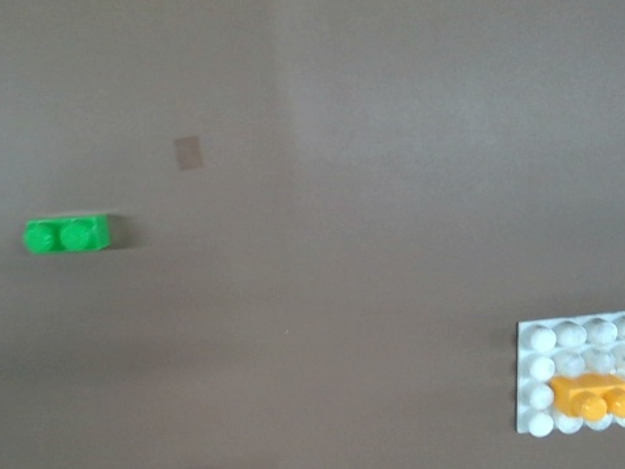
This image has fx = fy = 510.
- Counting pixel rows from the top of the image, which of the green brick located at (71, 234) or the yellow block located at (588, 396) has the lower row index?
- the green brick
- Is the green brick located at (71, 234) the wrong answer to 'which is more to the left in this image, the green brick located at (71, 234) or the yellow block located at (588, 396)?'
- no
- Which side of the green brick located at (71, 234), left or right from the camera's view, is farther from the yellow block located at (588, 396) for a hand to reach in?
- left
